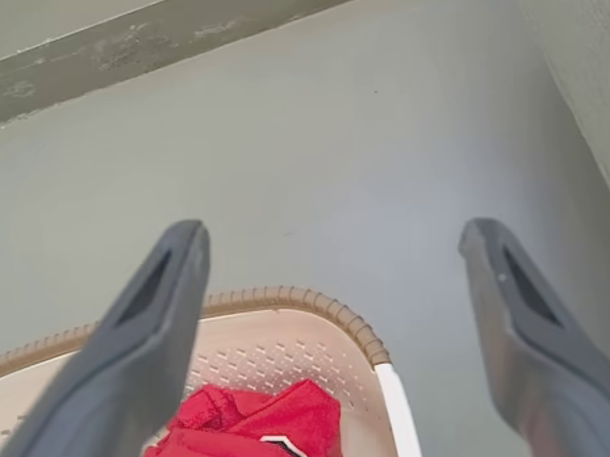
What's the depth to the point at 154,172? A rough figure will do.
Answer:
~60 cm.
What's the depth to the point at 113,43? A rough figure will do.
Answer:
~64 cm.
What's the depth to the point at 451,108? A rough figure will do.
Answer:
~53 cm.
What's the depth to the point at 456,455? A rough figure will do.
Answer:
~40 cm.
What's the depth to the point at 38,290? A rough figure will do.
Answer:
~57 cm.
